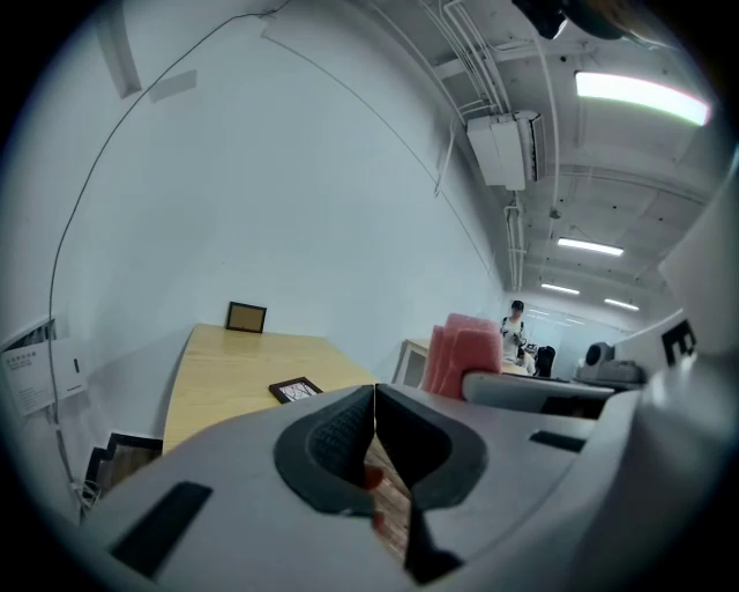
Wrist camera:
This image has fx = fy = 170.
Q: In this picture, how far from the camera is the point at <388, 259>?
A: Approx. 111.9 centimeters.
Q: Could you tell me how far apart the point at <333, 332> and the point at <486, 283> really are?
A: Approx. 321.2 centimeters.
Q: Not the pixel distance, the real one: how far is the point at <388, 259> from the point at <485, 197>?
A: Approx. 266.8 centimeters.
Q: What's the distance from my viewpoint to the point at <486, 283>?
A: Approx. 298.8 centimeters.
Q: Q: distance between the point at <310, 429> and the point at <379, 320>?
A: Approx. 111.6 centimeters.
